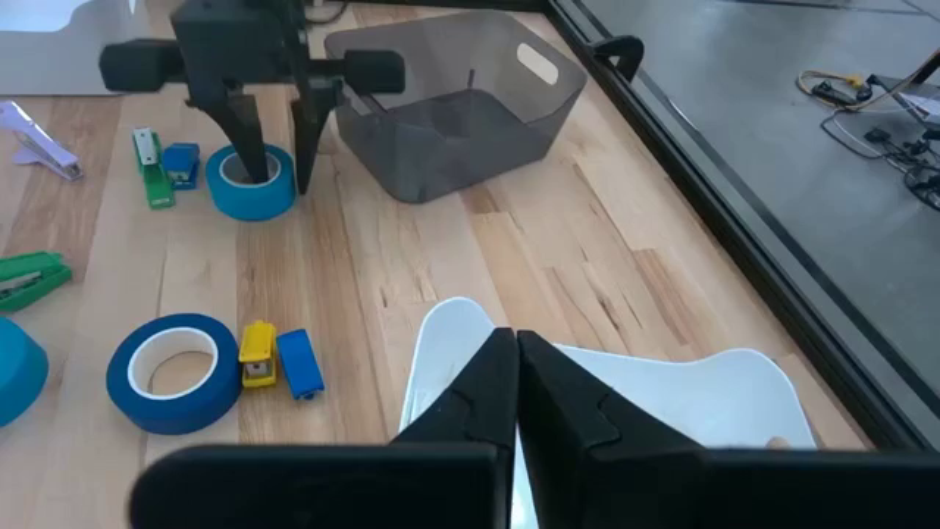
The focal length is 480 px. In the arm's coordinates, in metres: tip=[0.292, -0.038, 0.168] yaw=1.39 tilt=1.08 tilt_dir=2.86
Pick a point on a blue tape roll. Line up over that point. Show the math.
Blue tape roll: at (184, 412)
Where the gripper would land: below the picture
Offset right in the picture ≈ -0.127 m
Offset up in the picture ≈ 0.043 m
Picture right, in the arm's axes = (cos(yaw), sin(yaw)) = (cos(1.39), sin(1.39)) = (0.180, 0.984)
Picture up, in the arm's axes = (-sin(yaw), cos(yaw)) = (-0.984, 0.180)
Move = offset right × picture right + offset up × picture up = -0.127 × (0.180, 0.984) + 0.043 × (-0.984, 0.180) = (-0.065, -0.117) m
New position = tip + move = (0.292, -0.038) + (-0.065, -0.117) = (0.227, -0.155) m
Length of the move = √((-0.065)² + (-0.117)²) = 0.134 m
Lined up before moving (within 0.02 m)? 0.134 ≥ 0.02, so no
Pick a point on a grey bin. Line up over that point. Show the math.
Grey bin: at (435, 137)
Where the gripper would land: below the picture
Offset right in the picture ≈ -0.016 m
Offset up in the picture ≈ 0.235 m
Picture right, in the arm's axes = (cos(yaw), sin(yaw)) = (cos(1.39), sin(1.39)) = (0.180, 0.984)
Picture up, in the arm's axes = (-sin(yaw), cos(yaw)) = (-0.984, 0.180)
Move = offset right × picture right + offset up × picture up = -0.016 × (0.180, 0.984) + 0.235 × (-0.984, 0.180) = (-0.234, 0.027) m
New position = tip + move = (0.292, -0.038) + (-0.234, 0.027) = (0.058, -0.011) m
Length of the move = √((-0.234)² + 0.027²) = 0.236 m
Lined up before moving (within 0.02 m)? 0.236 ≥ 0.02, so no
